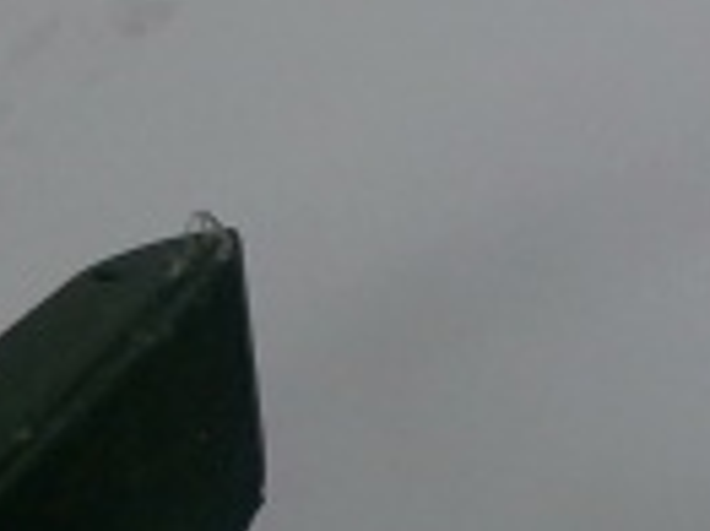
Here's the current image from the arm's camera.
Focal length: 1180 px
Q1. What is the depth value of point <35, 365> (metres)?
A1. 0.080

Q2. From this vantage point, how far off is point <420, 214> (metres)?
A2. 0.211

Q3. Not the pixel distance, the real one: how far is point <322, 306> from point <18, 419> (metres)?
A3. 0.131

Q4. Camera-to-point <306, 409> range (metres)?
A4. 0.192

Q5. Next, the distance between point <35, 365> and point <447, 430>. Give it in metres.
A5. 0.110

